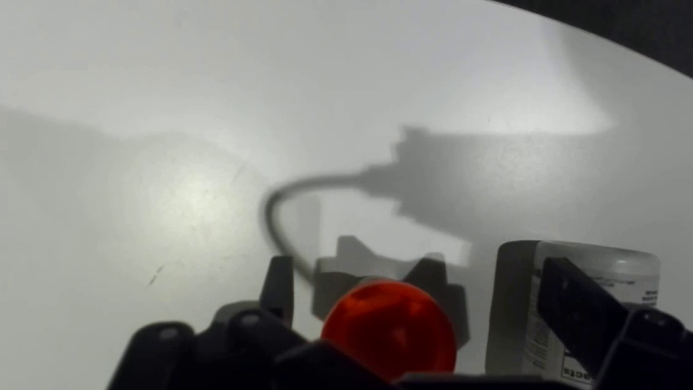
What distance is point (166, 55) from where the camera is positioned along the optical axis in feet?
0.727

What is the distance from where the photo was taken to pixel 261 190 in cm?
22.5

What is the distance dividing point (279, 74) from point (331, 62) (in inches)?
1.00

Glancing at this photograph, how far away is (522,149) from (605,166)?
1.60 inches

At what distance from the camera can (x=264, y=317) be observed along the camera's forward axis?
0.113 metres

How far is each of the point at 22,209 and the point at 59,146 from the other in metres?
0.036

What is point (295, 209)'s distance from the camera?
0.225m

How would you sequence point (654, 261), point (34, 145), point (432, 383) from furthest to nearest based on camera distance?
point (34, 145) → point (654, 261) → point (432, 383)

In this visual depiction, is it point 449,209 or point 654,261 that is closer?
point 654,261

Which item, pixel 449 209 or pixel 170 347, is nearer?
pixel 170 347

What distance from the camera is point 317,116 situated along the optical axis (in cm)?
22.4

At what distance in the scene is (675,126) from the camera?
0.227 meters

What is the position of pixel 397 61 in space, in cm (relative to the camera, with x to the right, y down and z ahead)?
(2.4, -6.4, 22.4)

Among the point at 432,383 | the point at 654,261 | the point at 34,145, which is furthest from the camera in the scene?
the point at 34,145

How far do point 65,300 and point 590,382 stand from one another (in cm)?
24.0

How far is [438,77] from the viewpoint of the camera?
0.225 m

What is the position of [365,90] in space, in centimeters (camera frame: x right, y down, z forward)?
(0.9, -5.0, 22.4)

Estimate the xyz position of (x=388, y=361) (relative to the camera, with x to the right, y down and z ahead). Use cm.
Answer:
(1.6, 6.4, 17.5)

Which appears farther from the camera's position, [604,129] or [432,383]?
[604,129]

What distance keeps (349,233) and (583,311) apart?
11.5 centimetres

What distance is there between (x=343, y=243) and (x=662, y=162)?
158 mm

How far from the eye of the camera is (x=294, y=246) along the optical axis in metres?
0.226

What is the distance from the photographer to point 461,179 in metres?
0.226
